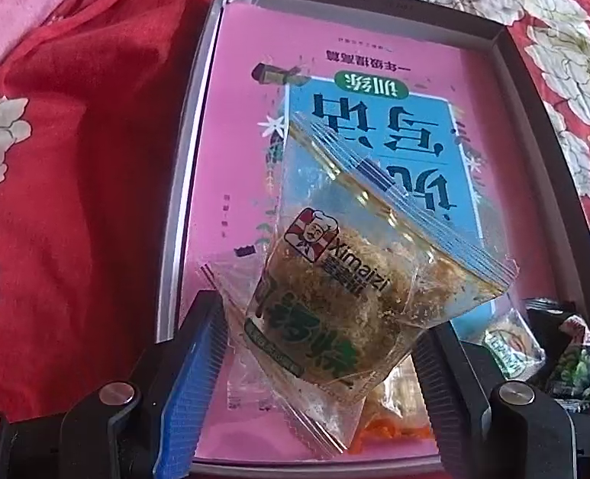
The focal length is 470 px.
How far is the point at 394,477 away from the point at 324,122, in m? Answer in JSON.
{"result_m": 0.196}
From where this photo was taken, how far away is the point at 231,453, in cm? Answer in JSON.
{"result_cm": 17.8}
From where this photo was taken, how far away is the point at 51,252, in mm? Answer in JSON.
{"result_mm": 211}
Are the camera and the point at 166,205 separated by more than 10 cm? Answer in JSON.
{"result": true}
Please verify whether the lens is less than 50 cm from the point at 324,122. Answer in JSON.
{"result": true}
